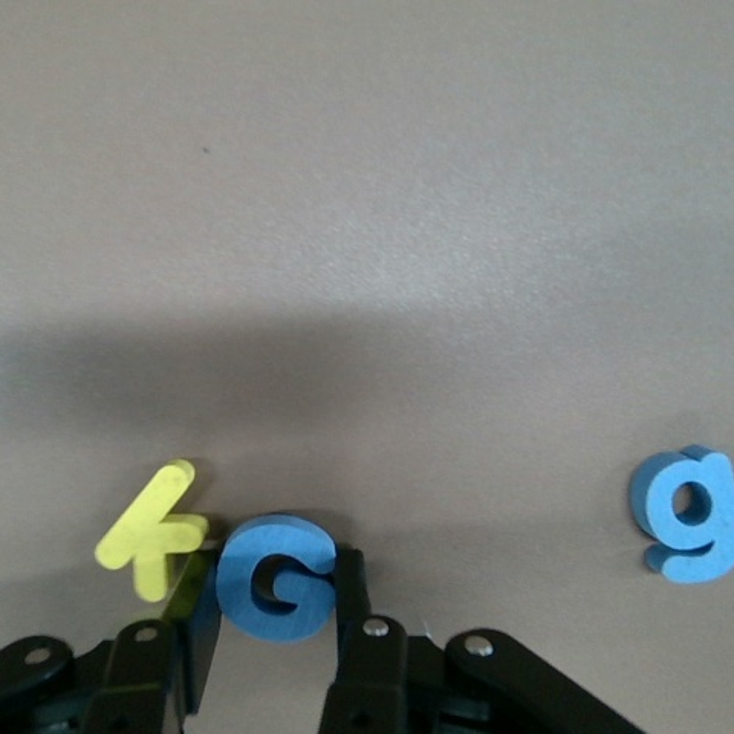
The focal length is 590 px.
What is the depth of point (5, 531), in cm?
15.9
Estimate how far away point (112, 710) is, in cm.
8.8
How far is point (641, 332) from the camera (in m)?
0.153
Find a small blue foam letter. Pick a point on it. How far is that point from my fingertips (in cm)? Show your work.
Where the fingertips would meet: pixel (274, 585), depth ≈ 16.4 cm
Small blue foam letter: pixel (702, 539), depth ≈ 15.0 cm
Forward = object depth − fingertip depth = 15.0 − 16.4 = -1.4 cm
Right of the fingertips ≈ 11.0 cm
Down from the fingertips ≈ -1.6 cm
Straight-line distance = √(forward² + right² + down²) = √((-1.4)² + 11.0² + (-1.6)²) = 11.2 cm
